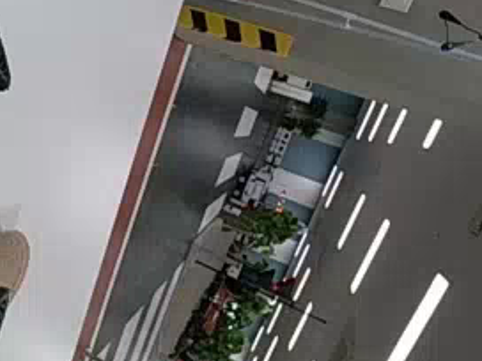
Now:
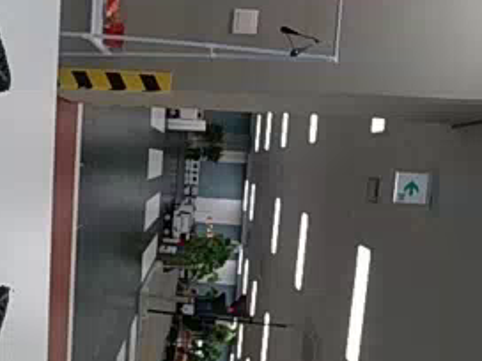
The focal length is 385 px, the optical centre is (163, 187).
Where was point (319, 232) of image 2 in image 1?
[396, 245]
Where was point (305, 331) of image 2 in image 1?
[344, 335]
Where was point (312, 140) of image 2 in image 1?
[426, 145]
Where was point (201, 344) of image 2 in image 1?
[235, 307]
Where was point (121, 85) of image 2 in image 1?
[236, 36]
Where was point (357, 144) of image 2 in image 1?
[481, 165]
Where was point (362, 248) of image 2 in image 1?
[440, 277]
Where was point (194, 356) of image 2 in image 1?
[225, 316]
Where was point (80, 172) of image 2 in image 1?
[171, 112]
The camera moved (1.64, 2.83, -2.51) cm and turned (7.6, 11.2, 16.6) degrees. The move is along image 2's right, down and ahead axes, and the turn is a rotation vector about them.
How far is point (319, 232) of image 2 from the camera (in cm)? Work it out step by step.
Same point in image 1: (396, 245)
Lens distortion: small
Without the rotation = (396, 245) rotated by (-7.6, -11.2, -16.6) degrees = (320, 236)
Parallax in y = 236 - 232 = 4 px, too small to triangulate
Depth ≈ 547.4 cm
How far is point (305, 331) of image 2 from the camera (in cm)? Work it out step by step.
Same point in image 1: (344, 335)
Lens distortion: small
Without the rotation = (344, 335) rotated by (-7.6, -11.2, -16.6) degrees = (306, 335)
Parallax in y = 335 - 331 = 4 px, too small to triangulate
Depth ≈ 577.3 cm
